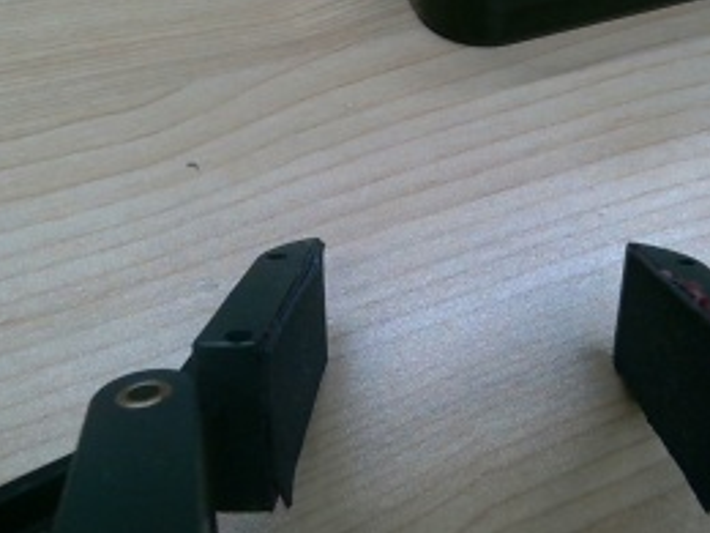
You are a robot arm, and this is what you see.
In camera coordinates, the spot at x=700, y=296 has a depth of 7.2 cm.
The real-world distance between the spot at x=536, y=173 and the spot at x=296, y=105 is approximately 5.8 cm.
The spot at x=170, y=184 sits 13.2 cm from the camera.
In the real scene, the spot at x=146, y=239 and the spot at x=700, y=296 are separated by 10.2 cm, point to point.
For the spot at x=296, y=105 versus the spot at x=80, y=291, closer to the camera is the spot at x=80, y=291.
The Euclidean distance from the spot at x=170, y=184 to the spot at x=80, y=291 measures 2.8 cm.
